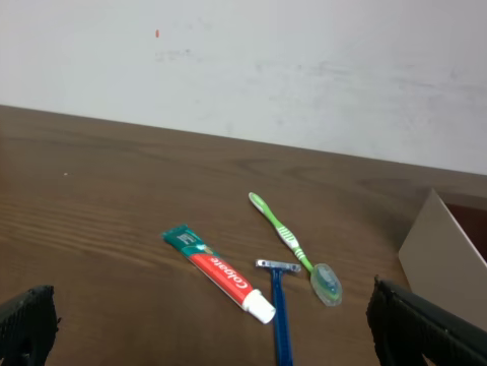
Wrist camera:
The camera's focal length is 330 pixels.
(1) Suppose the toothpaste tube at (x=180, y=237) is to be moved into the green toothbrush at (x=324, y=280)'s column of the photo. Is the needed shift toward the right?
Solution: Yes
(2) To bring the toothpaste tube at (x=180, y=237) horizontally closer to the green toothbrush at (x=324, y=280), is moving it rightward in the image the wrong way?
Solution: No
